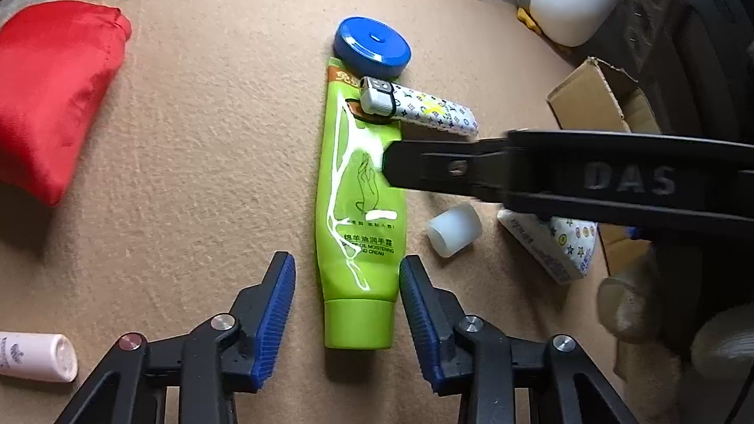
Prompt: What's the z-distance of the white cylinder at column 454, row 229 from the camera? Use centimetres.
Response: Approx. 15 centimeters

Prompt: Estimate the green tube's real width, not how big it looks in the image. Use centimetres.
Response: Approx. 4 centimeters

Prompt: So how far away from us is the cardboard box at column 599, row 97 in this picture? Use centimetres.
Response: Approx. 20 centimeters

